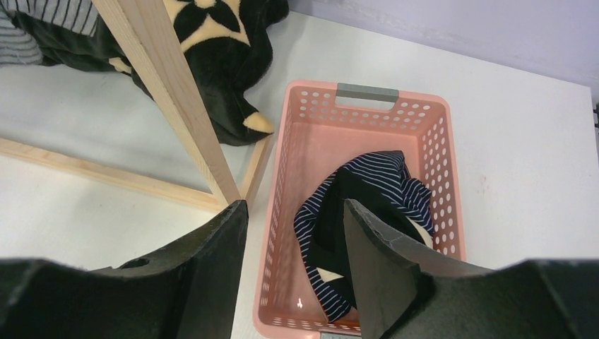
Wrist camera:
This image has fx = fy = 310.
Carrying the pink basket seen at (331,132) to the grey-white striped underwear seen at (71,14) means a horizontal move to the left in the frame.
In image terms, the vertical direction the pink basket seen at (331,132) must move to reach the grey-white striped underwear seen at (71,14) is up.
